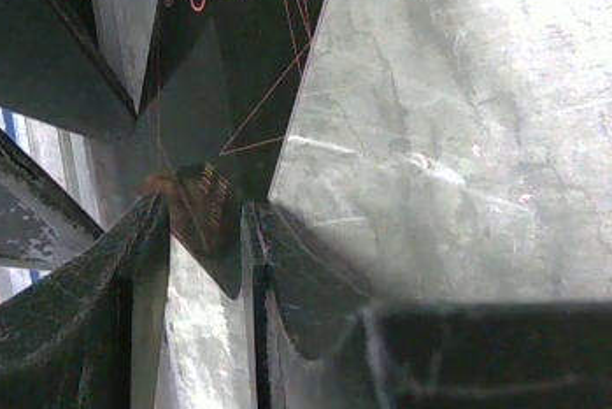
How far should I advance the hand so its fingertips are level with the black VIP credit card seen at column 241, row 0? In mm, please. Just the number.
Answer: 33
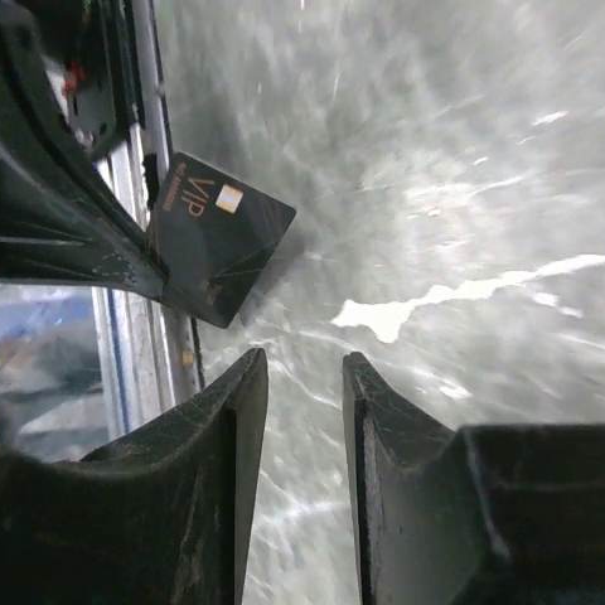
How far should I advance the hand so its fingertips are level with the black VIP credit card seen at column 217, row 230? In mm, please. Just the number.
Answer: 78
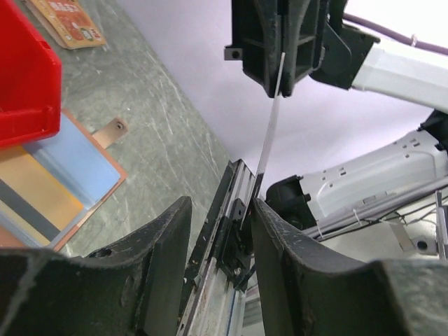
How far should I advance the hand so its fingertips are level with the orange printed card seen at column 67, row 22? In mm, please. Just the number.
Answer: 319
